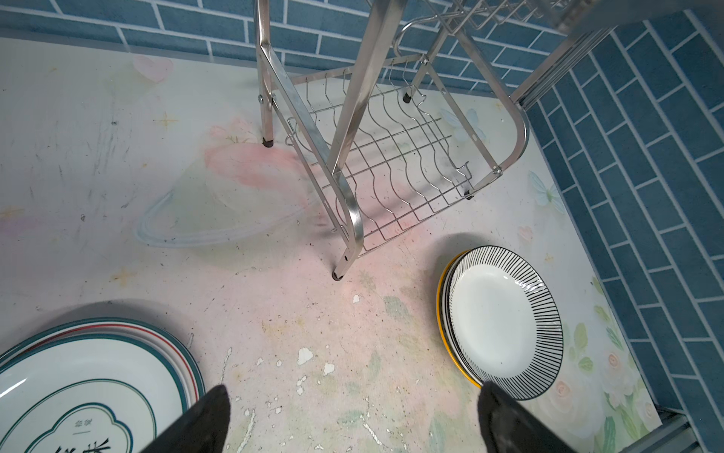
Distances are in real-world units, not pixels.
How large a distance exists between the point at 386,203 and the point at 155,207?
32.6 centimetres

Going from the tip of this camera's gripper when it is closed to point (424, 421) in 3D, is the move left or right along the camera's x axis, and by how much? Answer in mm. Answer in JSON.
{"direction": "right", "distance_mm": 96}

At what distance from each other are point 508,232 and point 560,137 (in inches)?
12.83

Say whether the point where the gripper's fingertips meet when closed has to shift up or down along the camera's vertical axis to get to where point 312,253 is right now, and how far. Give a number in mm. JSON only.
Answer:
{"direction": "up", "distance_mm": 36}

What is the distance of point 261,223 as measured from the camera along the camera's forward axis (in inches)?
14.08

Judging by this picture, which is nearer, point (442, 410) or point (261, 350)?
point (261, 350)

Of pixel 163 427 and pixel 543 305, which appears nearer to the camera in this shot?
pixel 163 427

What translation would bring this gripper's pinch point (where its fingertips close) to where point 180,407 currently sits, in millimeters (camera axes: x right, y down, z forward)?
(-171, 101, 154)

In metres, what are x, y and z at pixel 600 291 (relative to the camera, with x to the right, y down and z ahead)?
(0.511, 0.095, 0.524)

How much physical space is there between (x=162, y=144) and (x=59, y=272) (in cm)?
18.3

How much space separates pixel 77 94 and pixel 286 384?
1.483 feet

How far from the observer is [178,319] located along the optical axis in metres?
0.295

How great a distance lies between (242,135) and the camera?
391 millimetres

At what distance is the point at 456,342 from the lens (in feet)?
1.077

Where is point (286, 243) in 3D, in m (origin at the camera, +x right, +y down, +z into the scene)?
(-0.096, 0.001, 0.360)

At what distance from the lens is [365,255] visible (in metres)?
0.389

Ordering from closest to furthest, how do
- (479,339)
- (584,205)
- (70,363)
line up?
(70,363) < (479,339) < (584,205)

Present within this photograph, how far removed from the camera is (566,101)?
23.51 inches

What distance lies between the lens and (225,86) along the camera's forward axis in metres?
0.408

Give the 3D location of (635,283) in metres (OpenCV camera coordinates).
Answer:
(0.588, 0.078, 0.528)

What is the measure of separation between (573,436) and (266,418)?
0.473m

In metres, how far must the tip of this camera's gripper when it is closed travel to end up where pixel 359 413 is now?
0.272

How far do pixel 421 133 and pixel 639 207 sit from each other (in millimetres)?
461

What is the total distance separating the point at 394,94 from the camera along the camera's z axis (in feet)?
1.697

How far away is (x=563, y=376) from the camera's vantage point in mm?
432

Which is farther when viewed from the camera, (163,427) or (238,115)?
(238,115)

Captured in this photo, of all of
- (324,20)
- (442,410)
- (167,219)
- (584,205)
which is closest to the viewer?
(167,219)
